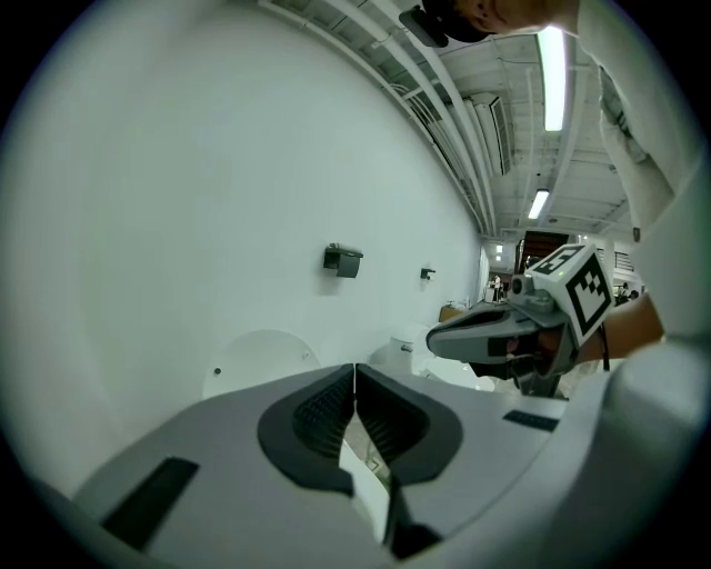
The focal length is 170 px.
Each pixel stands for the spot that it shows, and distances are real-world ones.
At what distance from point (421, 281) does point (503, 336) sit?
155.5 centimetres

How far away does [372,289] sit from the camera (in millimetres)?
1085

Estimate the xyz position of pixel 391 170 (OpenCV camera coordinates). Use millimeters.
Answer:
(274, -805, 1057)

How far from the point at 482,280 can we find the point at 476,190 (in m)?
4.011

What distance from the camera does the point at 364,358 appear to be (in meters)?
1.134

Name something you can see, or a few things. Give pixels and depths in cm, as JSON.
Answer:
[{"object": "small black box", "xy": [343, 260], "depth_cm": 76.4}]

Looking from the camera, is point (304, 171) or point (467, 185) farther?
point (467, 185)

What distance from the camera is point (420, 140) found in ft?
4.256

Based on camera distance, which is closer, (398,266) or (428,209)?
(398,266)

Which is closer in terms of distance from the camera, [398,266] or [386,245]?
[386,245]

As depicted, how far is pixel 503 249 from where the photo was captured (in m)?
4.411

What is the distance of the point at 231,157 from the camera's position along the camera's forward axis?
0.458m

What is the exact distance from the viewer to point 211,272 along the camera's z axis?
49.5 cm

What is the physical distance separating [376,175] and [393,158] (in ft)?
0.971

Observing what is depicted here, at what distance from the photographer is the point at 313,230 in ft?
2.458

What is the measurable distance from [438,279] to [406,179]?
1.200 metres

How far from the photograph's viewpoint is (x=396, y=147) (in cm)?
106.3

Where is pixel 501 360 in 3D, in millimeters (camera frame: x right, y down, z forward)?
(123, 65, 105)
